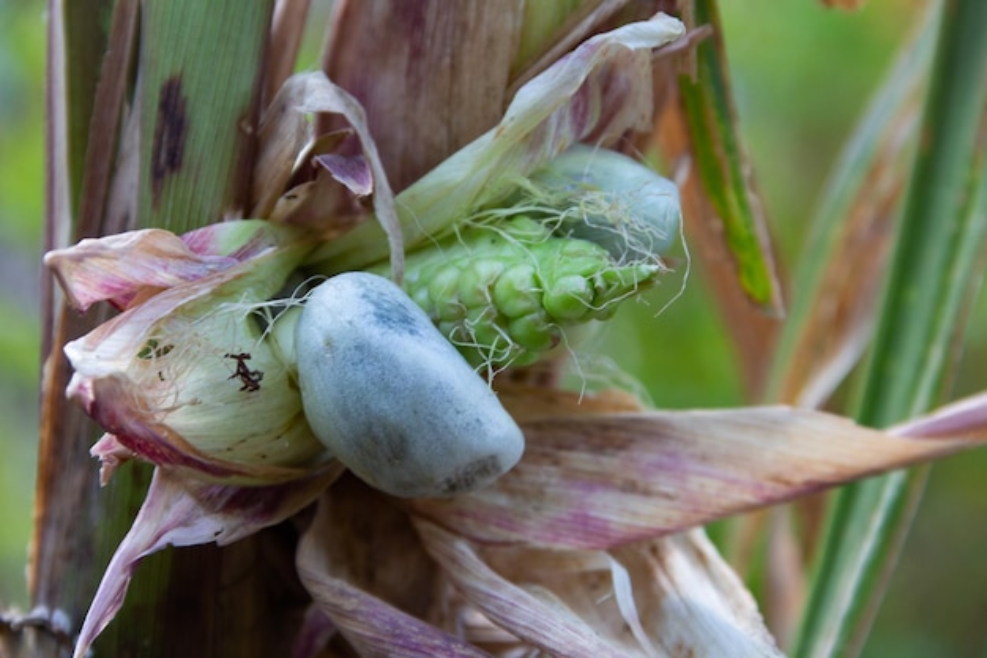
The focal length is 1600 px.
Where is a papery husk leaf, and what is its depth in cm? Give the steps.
Pixel: (525, 138)
Edge pixels: (333, 270), (683, 27)
Apparent size = sqrt((683 - 333)^2 + (270 - 27)^2) = 426 px
Physical size: about 7.0 cm
Depth = focal length * physical size / apparent size = 1600 * 7.0 / 426 = 26.3 cm
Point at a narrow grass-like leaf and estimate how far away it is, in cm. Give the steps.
Pixel: (852, 239)
Edge pixels: (795, 403), (931, 11)
Apparent size = sqrt((931 - 795)^2 + (403 - 11)^2) = 415 px
Physical size: about 10.8 cm
Depth = focal length * physical size / apparent size = 1600 * 10.8 / 415 = 41.6 cm
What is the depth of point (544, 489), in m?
0.28
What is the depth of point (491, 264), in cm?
25.0
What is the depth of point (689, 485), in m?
0.28
